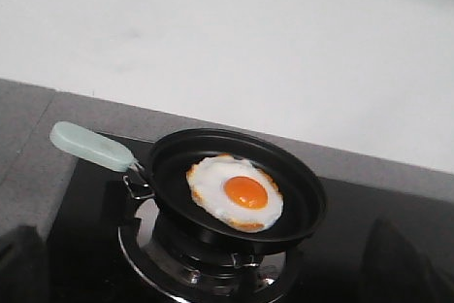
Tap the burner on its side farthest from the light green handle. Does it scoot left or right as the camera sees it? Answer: Left
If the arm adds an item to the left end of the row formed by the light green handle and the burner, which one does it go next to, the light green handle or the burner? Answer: The light green handle
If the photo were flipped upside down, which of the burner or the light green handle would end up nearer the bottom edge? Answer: The light green handle
